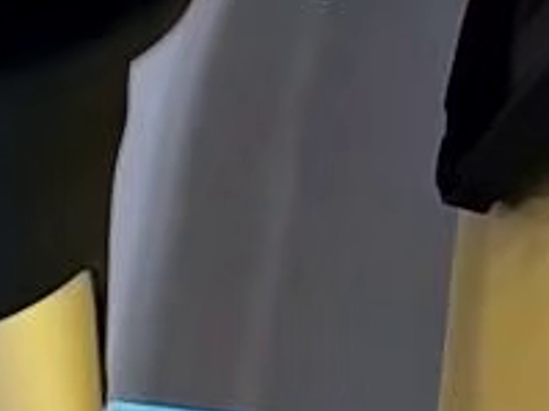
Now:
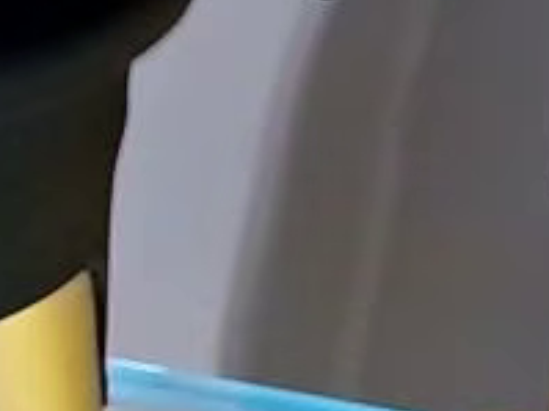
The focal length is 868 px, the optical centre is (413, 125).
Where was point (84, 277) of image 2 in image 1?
on the gripper
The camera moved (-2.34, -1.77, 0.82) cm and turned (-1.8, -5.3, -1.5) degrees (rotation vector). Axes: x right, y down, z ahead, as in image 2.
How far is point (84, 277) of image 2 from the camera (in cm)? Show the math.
In image 1: it moves with the camera, so can't triangulate
Depth by eye ≈ 7.5 cm
